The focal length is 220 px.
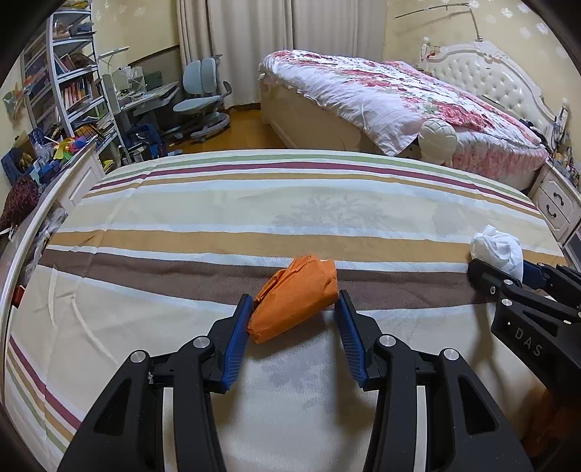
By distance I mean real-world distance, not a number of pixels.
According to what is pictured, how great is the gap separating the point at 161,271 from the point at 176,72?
8.770ft

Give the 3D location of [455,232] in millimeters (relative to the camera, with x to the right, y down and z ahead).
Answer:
(146, -10, 162)

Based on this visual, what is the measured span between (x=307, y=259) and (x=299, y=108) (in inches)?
42.32

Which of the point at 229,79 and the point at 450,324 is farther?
the point at 229,79

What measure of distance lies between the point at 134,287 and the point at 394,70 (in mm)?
2245

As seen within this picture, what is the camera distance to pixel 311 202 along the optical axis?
189 mm

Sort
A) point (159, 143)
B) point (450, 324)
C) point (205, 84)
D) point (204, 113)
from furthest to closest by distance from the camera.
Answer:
point (204, 113), point (205, 84), point (159, 143), point (450, 324)

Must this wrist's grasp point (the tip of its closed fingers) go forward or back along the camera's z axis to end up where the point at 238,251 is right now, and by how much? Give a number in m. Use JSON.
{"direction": "forward", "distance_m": 0.026}

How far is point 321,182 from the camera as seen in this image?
0.207m

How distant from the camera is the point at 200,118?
190.4cm

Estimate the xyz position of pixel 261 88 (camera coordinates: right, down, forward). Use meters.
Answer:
(-0.289, -1.391, 1.615)

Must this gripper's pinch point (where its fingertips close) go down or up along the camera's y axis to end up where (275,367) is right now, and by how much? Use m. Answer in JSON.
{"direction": "down", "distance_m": 0.031}

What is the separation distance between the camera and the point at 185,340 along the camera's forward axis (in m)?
0.113

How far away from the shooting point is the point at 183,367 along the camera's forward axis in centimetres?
6.0

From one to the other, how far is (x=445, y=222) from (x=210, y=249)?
0.204m

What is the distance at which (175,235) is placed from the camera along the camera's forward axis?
0.554ft

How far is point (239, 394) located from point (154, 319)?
0.247 ft

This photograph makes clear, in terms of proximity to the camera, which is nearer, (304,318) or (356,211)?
(304,318)

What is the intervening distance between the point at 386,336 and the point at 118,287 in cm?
18.6

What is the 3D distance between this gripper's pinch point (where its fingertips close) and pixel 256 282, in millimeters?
28

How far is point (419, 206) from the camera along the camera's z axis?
18.4cm

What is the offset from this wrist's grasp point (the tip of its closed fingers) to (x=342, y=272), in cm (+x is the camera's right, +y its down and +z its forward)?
(3.2, -1.6, 1.2)

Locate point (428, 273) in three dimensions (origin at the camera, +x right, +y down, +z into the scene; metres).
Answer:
(0.097, 0.021, 0.138)

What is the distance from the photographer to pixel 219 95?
1662 mm

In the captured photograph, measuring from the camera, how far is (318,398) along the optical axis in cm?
9.3

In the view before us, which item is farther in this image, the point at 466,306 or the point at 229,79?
the point at 229,79

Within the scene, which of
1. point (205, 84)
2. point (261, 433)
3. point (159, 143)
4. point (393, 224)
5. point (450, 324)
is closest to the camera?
point (261, 433)
